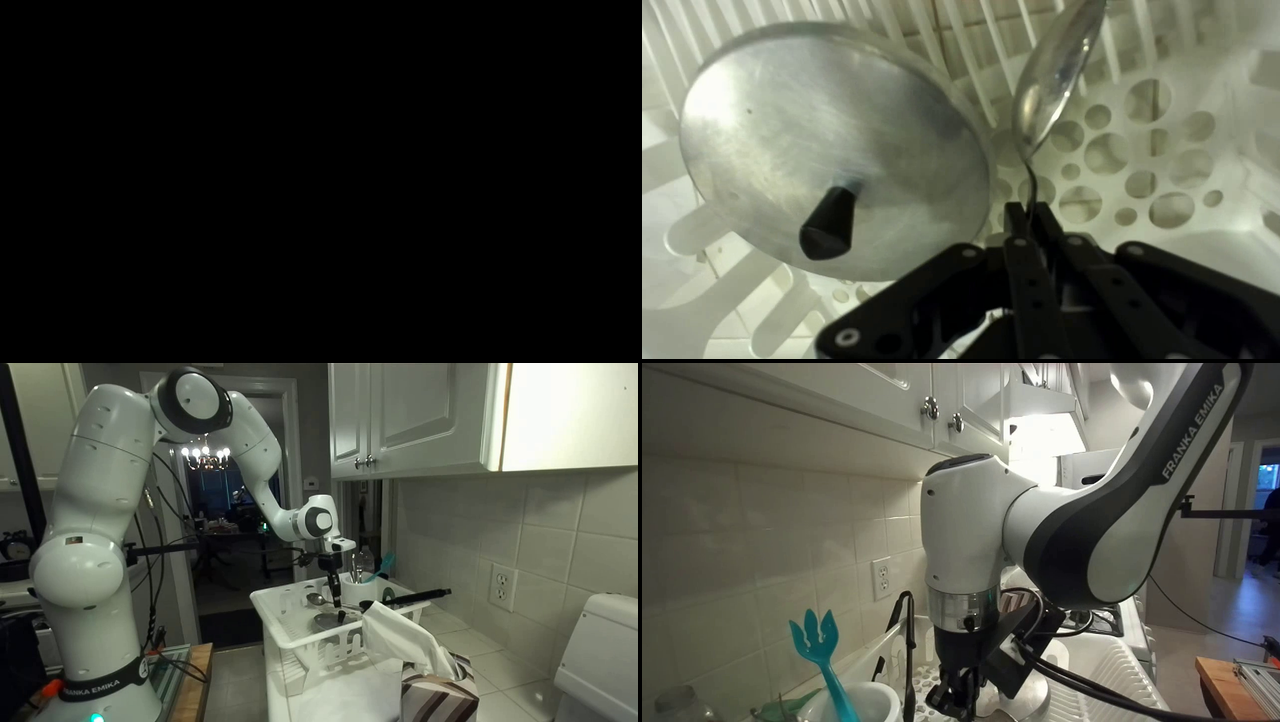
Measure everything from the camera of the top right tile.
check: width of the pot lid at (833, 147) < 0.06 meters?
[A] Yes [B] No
[B] No
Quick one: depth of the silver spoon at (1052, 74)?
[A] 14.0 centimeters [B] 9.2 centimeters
[A] 14.0 centimeters
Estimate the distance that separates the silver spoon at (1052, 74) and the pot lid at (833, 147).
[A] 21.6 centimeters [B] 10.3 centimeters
[B] 10.3 centimeters
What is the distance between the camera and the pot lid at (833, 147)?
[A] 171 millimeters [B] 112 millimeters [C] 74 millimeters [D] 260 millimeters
[A] 171 millimeters
